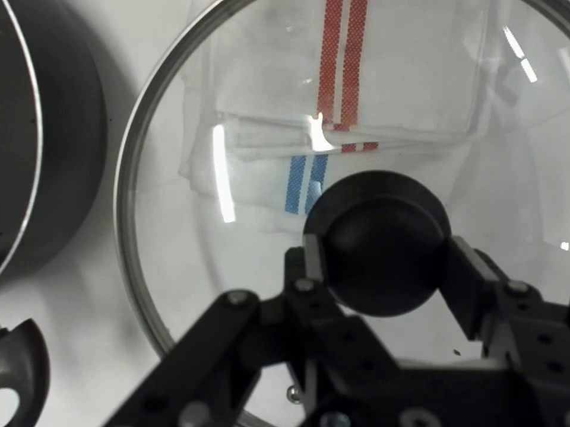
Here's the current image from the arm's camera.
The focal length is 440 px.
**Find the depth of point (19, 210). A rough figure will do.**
33 centimetres.

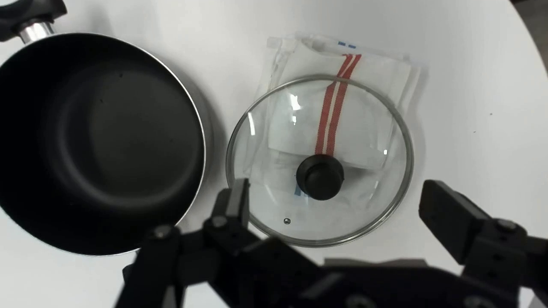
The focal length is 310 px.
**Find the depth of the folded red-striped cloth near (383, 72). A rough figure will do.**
41 centimetres.

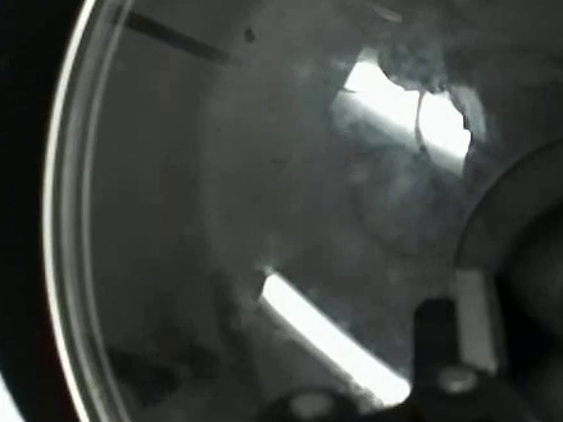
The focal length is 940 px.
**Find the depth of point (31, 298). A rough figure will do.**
26 centimetres.

